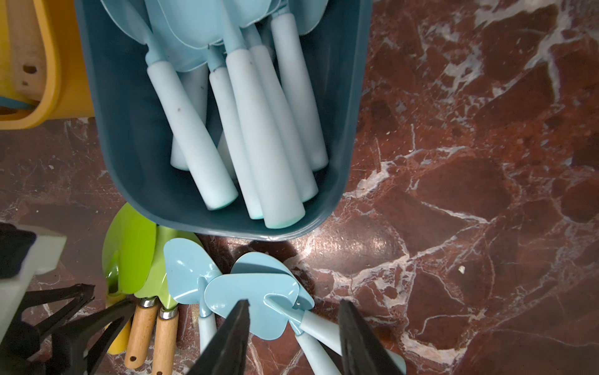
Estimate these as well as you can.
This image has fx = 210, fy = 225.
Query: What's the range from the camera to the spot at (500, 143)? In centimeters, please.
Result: Estimated at 16.6 cm.
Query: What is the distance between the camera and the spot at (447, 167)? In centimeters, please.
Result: Estimated at 17.6 cm.
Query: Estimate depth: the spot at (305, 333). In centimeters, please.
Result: It's 22.2 cm away.
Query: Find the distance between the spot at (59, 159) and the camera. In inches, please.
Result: I'd say 9.1 in.
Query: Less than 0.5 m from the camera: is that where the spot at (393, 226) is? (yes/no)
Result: yes
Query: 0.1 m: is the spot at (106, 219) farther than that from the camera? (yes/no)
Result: yes
